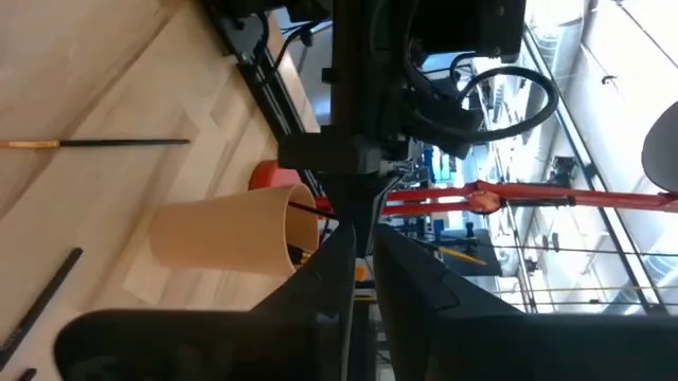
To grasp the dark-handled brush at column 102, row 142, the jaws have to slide left.
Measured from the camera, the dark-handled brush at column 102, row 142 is 0.254 m away.
